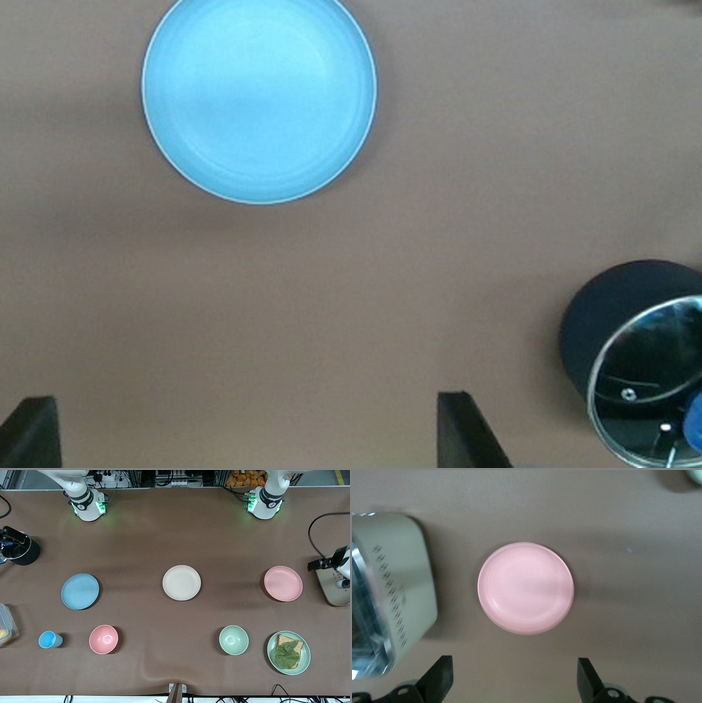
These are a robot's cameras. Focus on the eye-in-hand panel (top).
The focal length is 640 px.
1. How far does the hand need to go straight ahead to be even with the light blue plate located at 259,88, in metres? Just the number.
0.416
